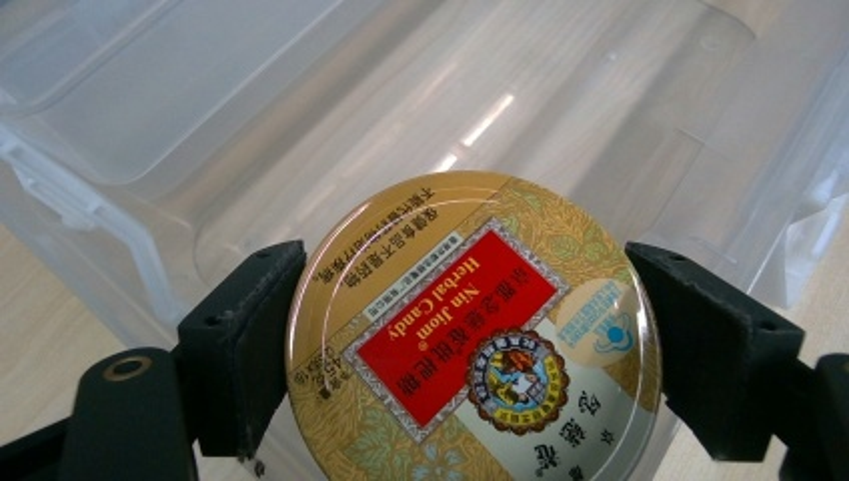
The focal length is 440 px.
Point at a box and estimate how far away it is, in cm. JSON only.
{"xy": [213, 119], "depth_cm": 23.7}
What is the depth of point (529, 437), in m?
0.072
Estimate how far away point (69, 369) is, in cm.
19.1
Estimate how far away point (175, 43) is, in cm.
25.6
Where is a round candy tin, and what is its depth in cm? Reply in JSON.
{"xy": [473, 359], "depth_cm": 7.5}
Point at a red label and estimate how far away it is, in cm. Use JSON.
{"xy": [491, 291], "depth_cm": 7.9}
